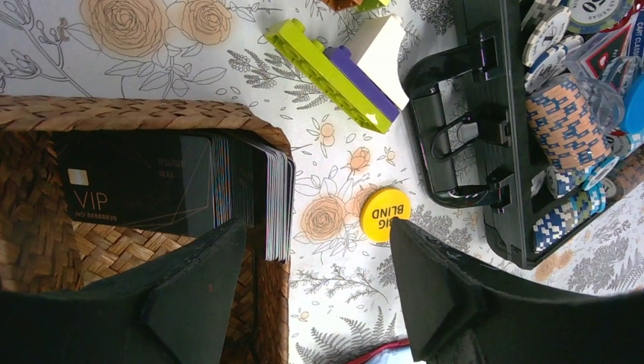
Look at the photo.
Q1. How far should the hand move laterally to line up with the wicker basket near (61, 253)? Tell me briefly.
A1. Best guess: 132 millimeters left.

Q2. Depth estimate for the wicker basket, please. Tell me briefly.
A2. I'd estimate 164 millimeters.

